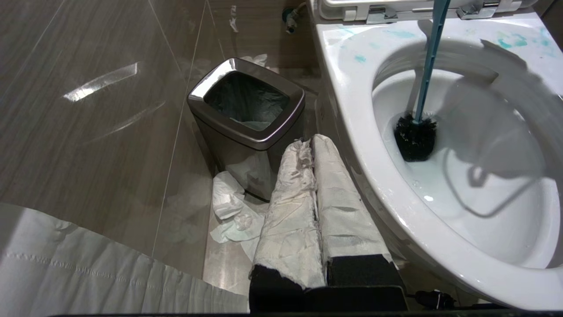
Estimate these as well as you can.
[request] What's the camera's distance to point <300, 47> in inches? Leave out the unit.
[reply] 41.6
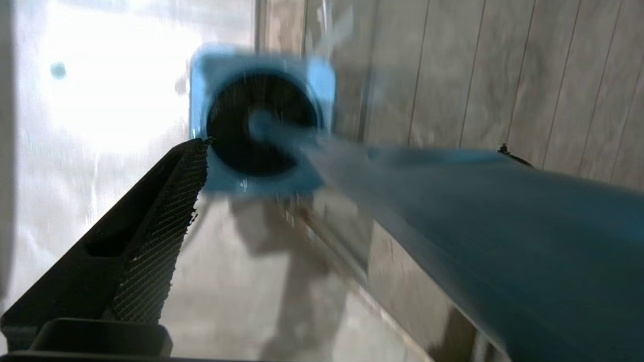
[request] What's the camera's distance to point <629, 105> in inches? Leave out the unit.
[reply] 23.3
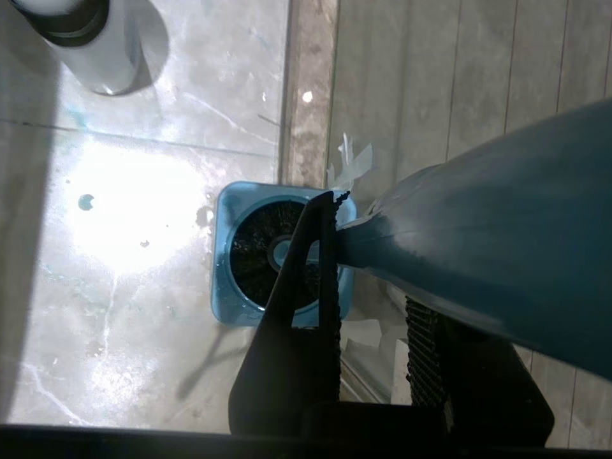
[request] What's the camera's distance to point <265, 122> in inches? Leave out the unit.
[reply] 17.8
